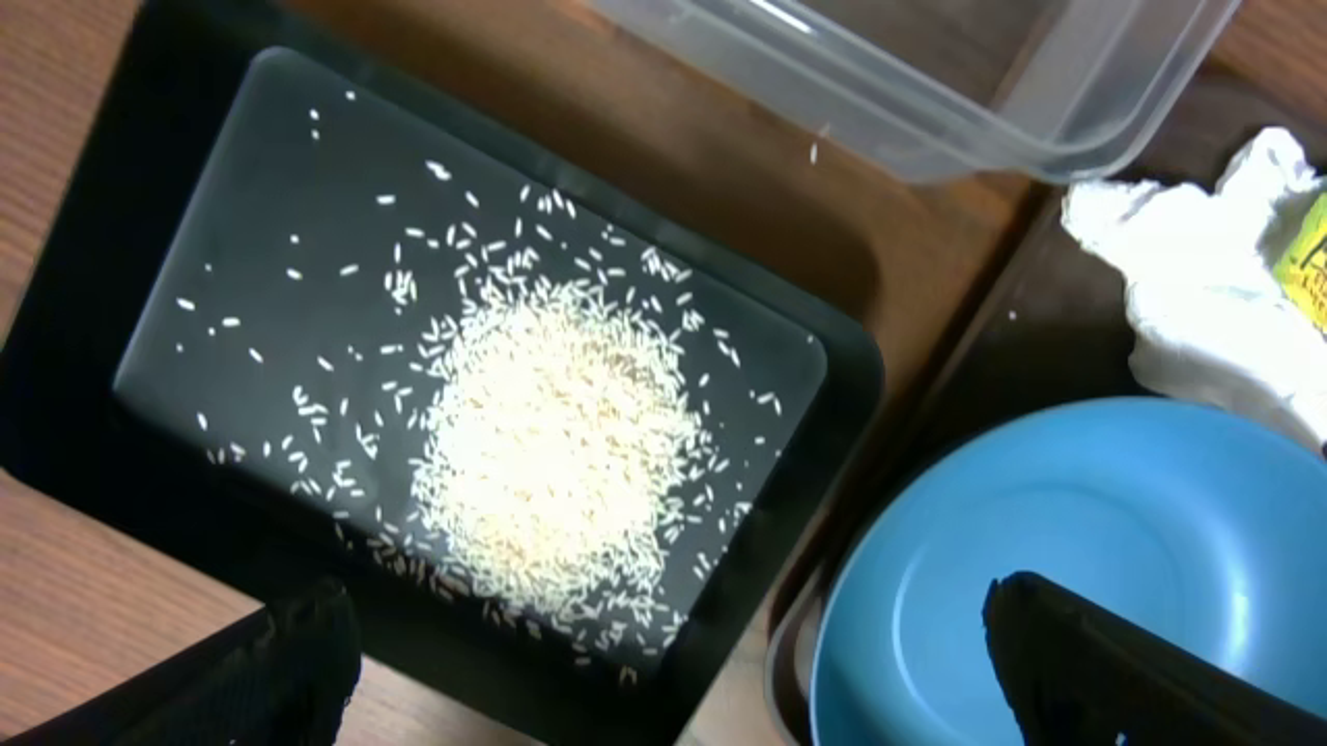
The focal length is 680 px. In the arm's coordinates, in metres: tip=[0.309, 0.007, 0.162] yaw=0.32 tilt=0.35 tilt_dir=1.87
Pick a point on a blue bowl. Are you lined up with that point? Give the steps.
Blue bowl: at (1141, 498)
Going straight down, the gripper lands at: (663, 413)
Offset right in the image ≈ 0.185 m
Offset up in the image ≈ -0.031 m
Image right, in the arm's axes = (cos(yaw), sin(yaw)) = (cos(0.32), sin(0.32)) = (0.949, 0.315)
Image up, in the arm's axes = (-sin(yaw), cos(yaw)) = (-0.315, 0.949)
Move = offset right * image right + offset up * image up = 0.185 * (0.949, 0.315) + (-0.031) * (-0.315, 0.949) = (0.185, 0.029) m
Goal = tip + move = (0.309, 0.007) + (0.185, 0.029) = (0.494, 0.036) m
Length of the move = sqrt(0.185^2 + 0.029^2) = 0.187 m
Lined up (within 0.02 m)? 0.187 >= 0.02, so no
